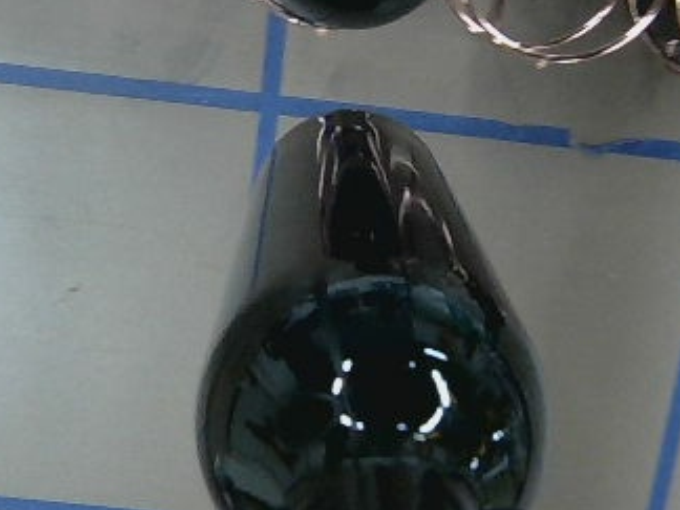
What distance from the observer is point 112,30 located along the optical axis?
47.2 cm

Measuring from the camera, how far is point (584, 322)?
520mm

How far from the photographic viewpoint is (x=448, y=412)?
17.1 centimetres

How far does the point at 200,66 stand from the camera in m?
0.48

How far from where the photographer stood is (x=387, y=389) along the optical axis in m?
0.17

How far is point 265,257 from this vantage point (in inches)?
8.45

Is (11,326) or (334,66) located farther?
(11,326)

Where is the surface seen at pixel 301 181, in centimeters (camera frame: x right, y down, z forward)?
(-1.1, -2.0, 26.9)

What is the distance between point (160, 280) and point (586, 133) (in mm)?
232

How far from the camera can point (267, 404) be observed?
18.0 centimetres

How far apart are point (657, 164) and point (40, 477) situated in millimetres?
370

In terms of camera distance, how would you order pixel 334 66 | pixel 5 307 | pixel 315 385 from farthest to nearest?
pixel 5 307
pixel 334 66
pixel 315 385

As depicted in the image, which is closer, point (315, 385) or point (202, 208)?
point (315, 385)

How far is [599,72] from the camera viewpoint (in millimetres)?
483

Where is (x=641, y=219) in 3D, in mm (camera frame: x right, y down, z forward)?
(156, -19, 505)

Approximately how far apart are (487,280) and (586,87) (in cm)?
31.0

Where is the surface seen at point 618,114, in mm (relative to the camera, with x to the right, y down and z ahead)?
(140, -71, 489)

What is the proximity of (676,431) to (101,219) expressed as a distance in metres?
0.33

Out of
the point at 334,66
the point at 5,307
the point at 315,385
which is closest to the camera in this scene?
the point at 315,385

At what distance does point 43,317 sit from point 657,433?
1.108 feet

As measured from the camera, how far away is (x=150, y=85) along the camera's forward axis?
0.48 meters

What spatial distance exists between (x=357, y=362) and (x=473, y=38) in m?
0.33
